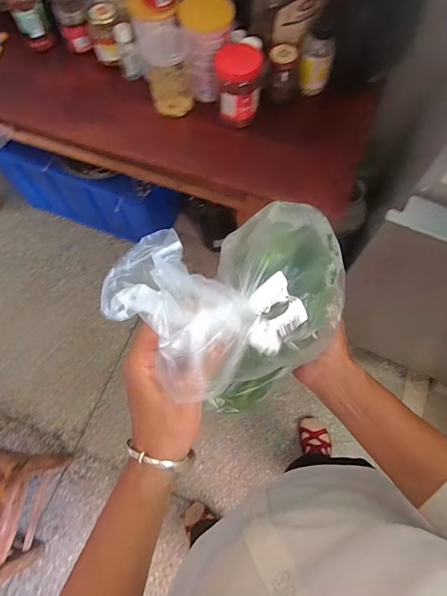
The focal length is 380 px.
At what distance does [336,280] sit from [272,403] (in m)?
0.94

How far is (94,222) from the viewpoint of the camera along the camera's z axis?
1390mm

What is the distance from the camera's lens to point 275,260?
29.5 centimetres

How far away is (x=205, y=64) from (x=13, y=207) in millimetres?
1174

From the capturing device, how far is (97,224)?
1.39 metres

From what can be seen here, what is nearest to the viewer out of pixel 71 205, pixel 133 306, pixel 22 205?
pixel 133 306

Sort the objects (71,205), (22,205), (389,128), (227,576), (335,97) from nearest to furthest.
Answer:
1. (227,576)
2. (335,97)
3. (389,128)
4. (71,205)
5. (22,205)

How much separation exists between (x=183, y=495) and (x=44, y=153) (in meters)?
1.06

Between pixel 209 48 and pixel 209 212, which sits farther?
pixel 209 212

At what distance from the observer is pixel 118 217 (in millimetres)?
1265

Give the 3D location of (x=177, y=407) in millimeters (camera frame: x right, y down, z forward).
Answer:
(-33, 79, 275)

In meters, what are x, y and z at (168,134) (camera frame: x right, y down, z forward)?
(-0.123, -0.362, 0.849)

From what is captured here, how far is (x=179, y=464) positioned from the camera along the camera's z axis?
29.4 centimetres

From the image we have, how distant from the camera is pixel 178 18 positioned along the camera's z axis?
0.71 metres

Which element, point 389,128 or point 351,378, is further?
point 389,128

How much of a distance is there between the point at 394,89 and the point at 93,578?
113.8cm

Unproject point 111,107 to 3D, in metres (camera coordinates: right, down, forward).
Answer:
(-0.266, -0.452, 0.906)

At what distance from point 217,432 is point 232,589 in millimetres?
946

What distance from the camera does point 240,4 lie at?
80.4 centimetres

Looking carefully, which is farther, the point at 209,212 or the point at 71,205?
the point at 71,205

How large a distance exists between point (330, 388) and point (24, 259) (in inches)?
53.85

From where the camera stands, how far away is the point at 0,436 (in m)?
1.19

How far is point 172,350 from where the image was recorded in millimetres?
263
